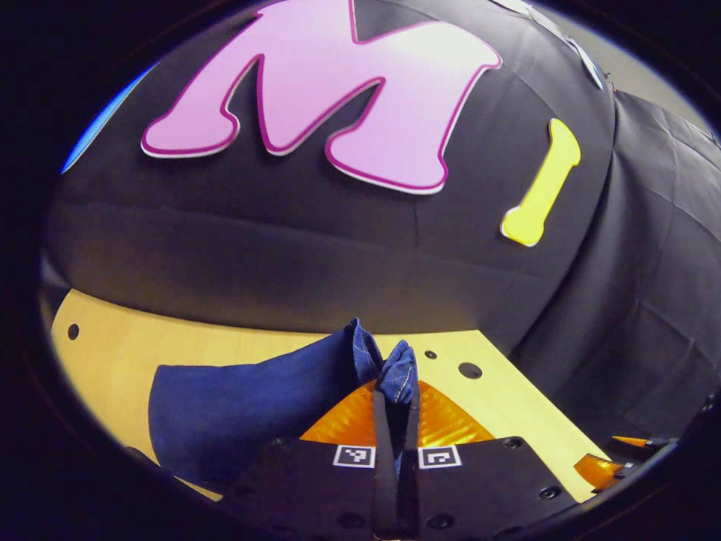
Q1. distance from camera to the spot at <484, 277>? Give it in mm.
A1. 364 millimeters

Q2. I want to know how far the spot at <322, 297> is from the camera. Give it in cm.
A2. 32.2 centimeters

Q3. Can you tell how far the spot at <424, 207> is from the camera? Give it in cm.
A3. 26.4 centimeters

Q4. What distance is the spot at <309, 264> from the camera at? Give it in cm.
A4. 28.8 centimeters

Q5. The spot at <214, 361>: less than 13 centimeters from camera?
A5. no

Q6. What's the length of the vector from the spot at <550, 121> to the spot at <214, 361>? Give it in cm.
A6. 67.5 centimeters

